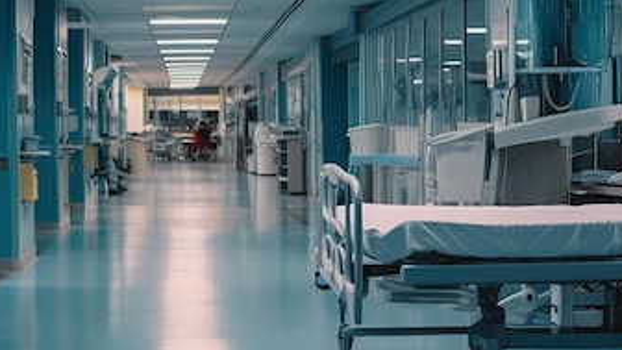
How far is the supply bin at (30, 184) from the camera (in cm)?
975.0
